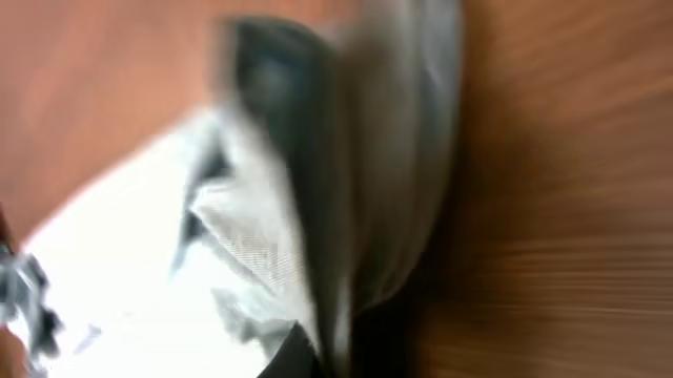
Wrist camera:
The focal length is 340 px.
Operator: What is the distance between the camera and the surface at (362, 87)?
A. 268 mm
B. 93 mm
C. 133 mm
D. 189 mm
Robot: B. 93 mm
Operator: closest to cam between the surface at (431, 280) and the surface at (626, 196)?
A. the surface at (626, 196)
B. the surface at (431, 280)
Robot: A. the surface at (626, 196)
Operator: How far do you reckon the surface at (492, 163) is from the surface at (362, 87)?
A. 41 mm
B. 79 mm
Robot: A. 41 mm
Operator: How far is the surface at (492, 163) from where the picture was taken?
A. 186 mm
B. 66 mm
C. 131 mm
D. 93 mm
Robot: D. 93 mm
